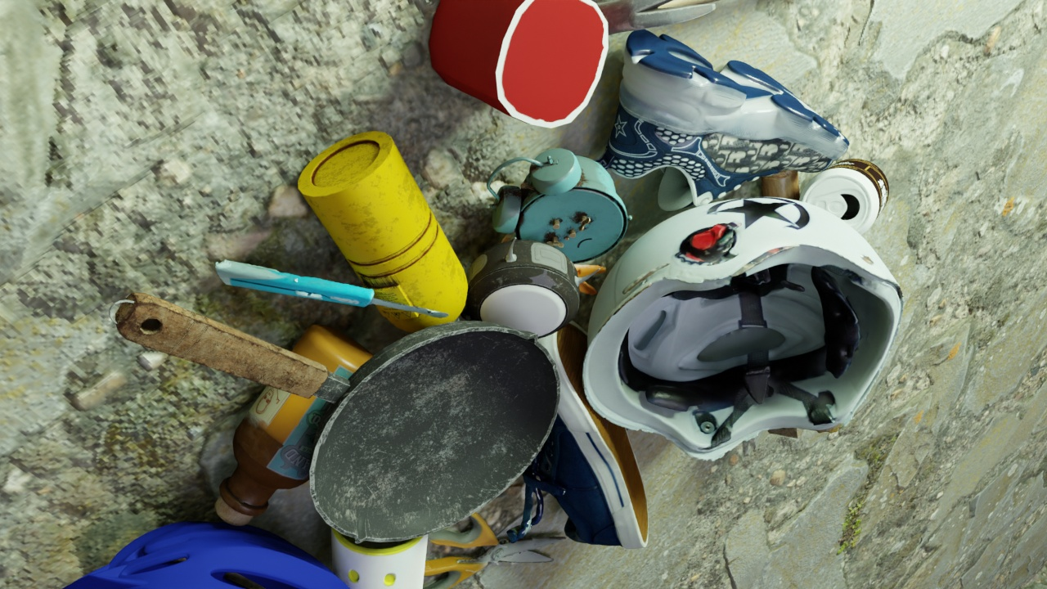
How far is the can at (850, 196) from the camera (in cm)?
75.7
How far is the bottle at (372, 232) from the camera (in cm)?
54.1
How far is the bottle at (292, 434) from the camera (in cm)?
56.1
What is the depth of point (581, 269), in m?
0.656
